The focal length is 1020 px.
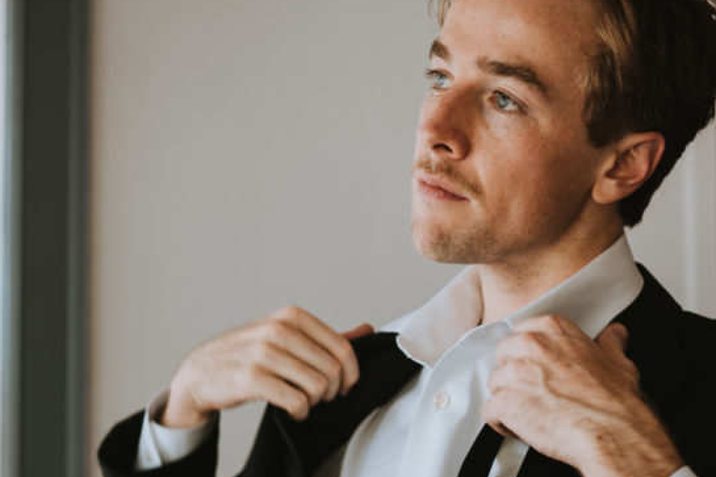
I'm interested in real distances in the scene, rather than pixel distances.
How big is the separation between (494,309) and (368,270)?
0.88 meters

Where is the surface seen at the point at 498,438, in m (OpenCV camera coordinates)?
(0.15, 0.21, 1.04)

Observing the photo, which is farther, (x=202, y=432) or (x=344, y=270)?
(x=344, y=270)

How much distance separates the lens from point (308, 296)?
6.92 ft

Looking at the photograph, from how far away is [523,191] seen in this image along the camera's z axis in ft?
3.88

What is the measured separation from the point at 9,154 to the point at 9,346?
36 centimetres

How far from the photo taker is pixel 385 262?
2.15 m

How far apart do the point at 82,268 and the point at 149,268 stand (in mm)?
132

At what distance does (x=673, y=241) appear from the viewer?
7.41 feet

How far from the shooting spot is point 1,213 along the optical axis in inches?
75.3

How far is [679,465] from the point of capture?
89 centimetres

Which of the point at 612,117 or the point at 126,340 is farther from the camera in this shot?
the point at 126,340

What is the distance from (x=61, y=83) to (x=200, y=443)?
94cm

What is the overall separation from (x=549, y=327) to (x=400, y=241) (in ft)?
3.73

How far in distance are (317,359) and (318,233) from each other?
39.5 inches

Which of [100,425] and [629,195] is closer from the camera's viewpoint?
[629,195]

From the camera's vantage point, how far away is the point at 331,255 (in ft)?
6.96

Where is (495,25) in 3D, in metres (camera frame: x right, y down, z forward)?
(0.16, -0.25, 1.20)

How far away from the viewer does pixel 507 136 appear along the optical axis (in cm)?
118

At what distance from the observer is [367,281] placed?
214cm

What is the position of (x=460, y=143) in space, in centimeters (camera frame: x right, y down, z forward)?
(12, -11, 117)
